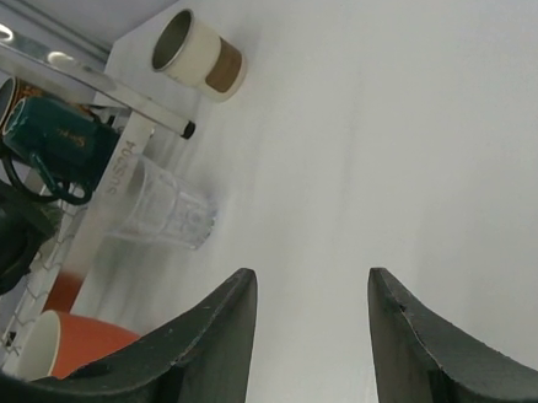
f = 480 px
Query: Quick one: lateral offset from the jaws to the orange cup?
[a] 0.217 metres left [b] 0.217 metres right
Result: a
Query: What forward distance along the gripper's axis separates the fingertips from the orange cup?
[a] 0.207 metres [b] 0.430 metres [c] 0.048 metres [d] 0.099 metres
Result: d
